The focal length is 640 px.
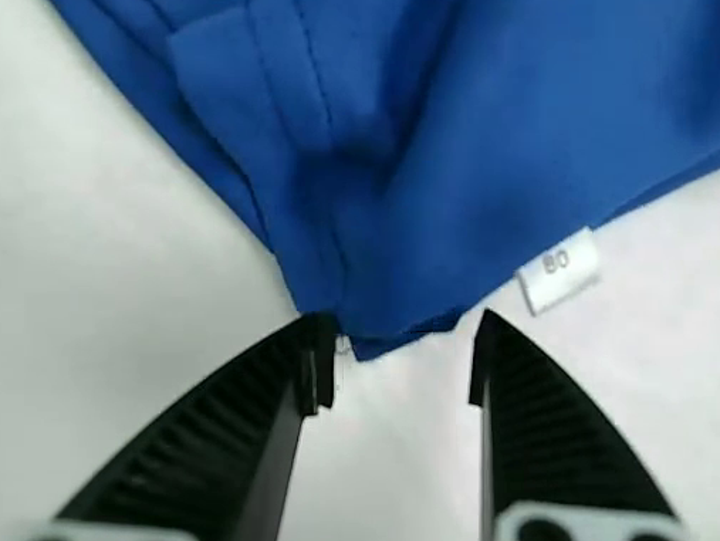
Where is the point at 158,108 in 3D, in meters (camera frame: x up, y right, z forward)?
(0.032, -0.039, 0.125)

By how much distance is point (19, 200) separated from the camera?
0.14 meters

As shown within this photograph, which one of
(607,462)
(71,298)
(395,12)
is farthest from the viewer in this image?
(71,298)

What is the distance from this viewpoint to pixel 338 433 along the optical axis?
156mm

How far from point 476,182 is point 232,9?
5.6cm

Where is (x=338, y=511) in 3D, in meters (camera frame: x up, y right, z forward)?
(-0.061, -0.005, 0.167)

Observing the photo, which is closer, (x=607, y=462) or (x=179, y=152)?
(x=607, y=462)

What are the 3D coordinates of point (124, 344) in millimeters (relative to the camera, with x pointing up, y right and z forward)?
(-17, -54, 149)

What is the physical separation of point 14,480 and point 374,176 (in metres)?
0.12

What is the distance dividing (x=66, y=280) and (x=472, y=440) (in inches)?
3.94

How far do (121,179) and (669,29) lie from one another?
0.11 metres

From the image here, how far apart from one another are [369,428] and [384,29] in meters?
0.09

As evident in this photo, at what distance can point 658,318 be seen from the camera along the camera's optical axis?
14.0 cm

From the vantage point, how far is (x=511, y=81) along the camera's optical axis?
0.12 metres

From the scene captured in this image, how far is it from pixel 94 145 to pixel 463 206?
0.07 metres

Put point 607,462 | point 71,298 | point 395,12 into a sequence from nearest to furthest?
point 607,462 → point 395,12 → point 71,298

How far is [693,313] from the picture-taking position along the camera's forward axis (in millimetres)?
139

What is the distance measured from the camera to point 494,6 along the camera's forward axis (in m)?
0.11

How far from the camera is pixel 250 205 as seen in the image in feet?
0.43

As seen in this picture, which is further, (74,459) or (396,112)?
(74,459)

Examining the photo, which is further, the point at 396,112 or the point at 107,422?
the point at 107,422

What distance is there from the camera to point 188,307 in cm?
14.4

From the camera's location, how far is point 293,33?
4.58 inches
